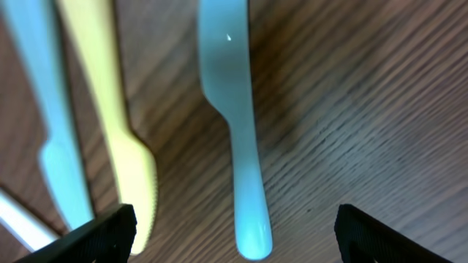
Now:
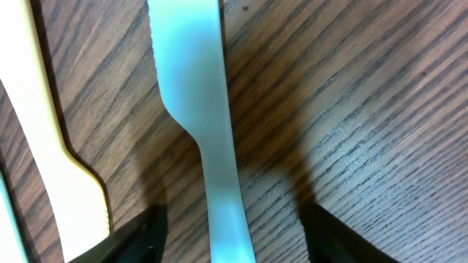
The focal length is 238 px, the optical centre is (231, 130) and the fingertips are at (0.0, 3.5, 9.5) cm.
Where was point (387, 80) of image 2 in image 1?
[364, 76]
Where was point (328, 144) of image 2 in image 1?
[323, 122]
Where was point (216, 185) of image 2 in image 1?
[240, 155]
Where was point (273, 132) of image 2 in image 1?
[283, 114]
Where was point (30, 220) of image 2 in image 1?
[96, 184]
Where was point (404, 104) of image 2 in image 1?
[377, 93]
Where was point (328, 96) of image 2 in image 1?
[322, 89]
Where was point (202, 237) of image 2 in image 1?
[227, 195]
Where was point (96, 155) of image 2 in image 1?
[151, 133]
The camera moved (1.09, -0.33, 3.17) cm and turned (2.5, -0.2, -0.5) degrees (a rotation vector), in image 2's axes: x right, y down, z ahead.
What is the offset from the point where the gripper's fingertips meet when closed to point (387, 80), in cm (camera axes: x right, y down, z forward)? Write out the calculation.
Same point in image 1: (364, 76)
Lens distortion: small
With the camera's turn undone = (364, 76) rotated by (-2.5, 0.2, 0.5) degrees = (364, 88)
Parallax in x = 364 − 387 = -23 px
Pixels from centre = 364 − 231 = 133 px
Depth = (focal length × move right − pixels from centre × move ahead) / parallax = (238 × 1.09 − 133 × 3.17) / (-23) = (259.42 − 421.61) / (-23) = -162.19 / (-23) = 7.1 cm
Right of the camera = (x − centre x) × depth / focal length = (387 − 231) × 7.1 / 238 = 4.7 cm
Down from the camera = (y − centre y) × depth / focal length = (80 − 130) × 7.1 / 238 = -1.5 cm
Offset = (right, down, depth) − fingertips = (4.7, -1.5, 7.1) − (0.0, 3.5, 9.5) = (4.7, -5.0, -2.4) cm
Between the fingers? no
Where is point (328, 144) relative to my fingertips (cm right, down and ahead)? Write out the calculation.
Same point in image 1: (323, 122)
Lens distortion: small
With the camera's turn undone = (323, 122) rotated by (-2.5, 0.2, 0.5) degrees = (324, 133)
Parallax in y = 133 − 144 = -11 px
Pixels from centre = 133 − 130 = 3 px
Depth = (focal length × move down − pixels from centre × move ahead) / parallax = (238 × (-0.33) − 3 × 3.17) / (-11) = (-78.54 − 9.51) / (-11) = -88.05 / (-11) = 8.0 cm
Right of the camera = (x − centre x) × depth / focal length = (328 − 231) × 8.0 / 238 = 3.3 cm
Down from the camera = (y − centre y) × depth / focal length = (144 − 130) × 8.0 / 238 = 0.5 cm
Offset = (right, down, depth) − fingertips = (3.3, 0.5, 8.0) − (0.0, 3.5, 9.5) = (3.3, -3.0, -1.5) cm
Between the fingers? no
